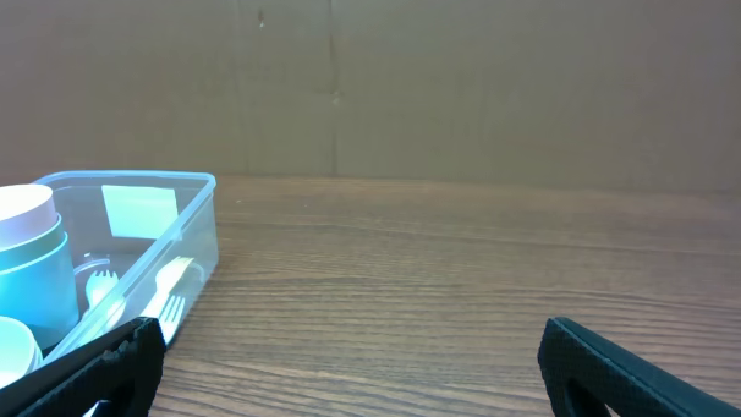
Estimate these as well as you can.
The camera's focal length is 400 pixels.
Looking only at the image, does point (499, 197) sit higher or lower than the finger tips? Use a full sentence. Point (499, 197) is higher in the image.
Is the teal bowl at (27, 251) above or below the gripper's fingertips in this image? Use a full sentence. The teal bowl at (27, 251) appears above the gripper's fingertips in the image.
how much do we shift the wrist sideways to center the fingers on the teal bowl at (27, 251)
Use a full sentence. The lateral move that lines the hand up with the teal bowl at (27, 251) is 23.2 cm left.
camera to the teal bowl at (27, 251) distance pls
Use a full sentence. The depth at the teal bowl at (27, 251) is 28.5 cm.
